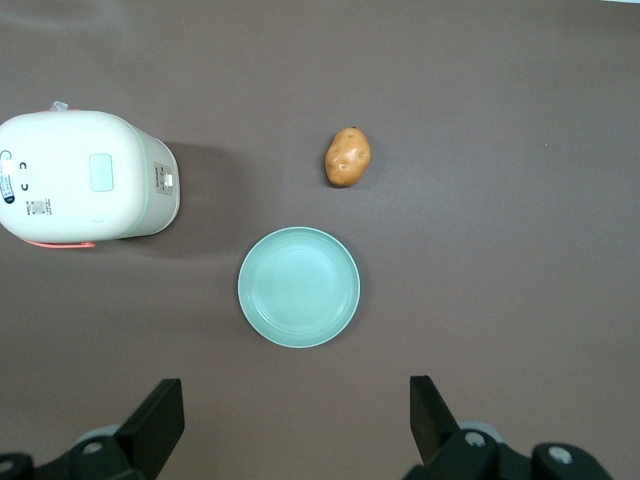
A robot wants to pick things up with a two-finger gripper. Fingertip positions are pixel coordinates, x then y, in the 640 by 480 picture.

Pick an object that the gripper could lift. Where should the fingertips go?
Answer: [[320, 158], [376, 158]]

